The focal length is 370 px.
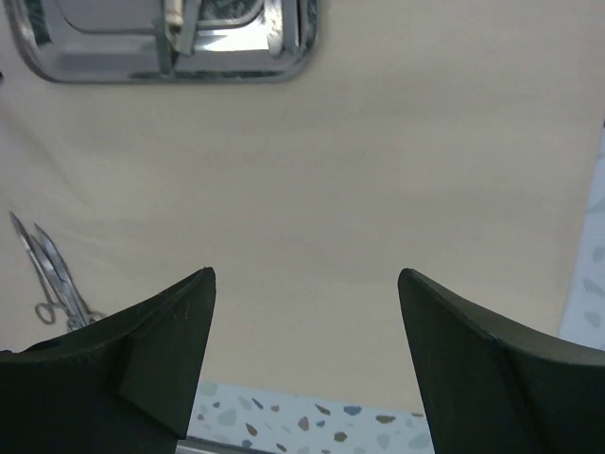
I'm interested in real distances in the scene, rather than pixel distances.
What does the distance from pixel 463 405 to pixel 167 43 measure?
0.291 metres

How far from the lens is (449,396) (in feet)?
0.317

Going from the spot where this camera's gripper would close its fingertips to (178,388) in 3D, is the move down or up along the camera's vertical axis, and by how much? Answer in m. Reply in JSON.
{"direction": "down", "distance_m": 0.027}

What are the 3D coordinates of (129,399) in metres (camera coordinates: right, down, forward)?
(-0.039, 0.036, 0.079)

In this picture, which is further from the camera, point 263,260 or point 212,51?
point 263,260

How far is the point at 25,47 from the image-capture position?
297mm

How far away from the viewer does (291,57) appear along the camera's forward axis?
25.0cm

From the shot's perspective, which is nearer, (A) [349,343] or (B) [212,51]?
(B) [212,51]

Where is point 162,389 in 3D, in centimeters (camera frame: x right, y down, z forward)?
(-3.8, 4.0, 9.5)

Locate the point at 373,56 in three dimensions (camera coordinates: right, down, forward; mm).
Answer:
(41, -115, 240)

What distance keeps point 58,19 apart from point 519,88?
0.335 m

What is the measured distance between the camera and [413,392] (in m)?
0.335

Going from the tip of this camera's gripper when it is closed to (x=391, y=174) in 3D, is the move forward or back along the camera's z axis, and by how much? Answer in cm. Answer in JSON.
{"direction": "forward", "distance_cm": 11.7}

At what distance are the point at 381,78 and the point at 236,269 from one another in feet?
0.639

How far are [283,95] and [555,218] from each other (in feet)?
0.676

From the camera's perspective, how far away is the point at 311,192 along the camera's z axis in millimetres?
286

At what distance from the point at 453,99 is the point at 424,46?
3.8cm

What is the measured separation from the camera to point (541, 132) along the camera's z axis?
23.3 centimetres

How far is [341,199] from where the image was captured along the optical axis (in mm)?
282

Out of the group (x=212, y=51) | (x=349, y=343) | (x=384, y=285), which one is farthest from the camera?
(x=349, y=343)

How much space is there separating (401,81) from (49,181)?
0.326 metres

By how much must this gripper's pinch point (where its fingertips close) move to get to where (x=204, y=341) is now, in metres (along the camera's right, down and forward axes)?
(-0.037, 0.021, -0.016)

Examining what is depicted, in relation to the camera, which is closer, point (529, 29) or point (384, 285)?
point (529, 29)

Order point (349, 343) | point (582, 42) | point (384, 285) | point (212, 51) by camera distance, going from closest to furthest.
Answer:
point (582, 42), point (212, 51), point (384, 285), point (349, 343)

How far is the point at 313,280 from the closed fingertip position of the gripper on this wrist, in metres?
0.168

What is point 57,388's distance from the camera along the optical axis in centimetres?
5.6

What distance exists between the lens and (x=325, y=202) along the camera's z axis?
0.287m
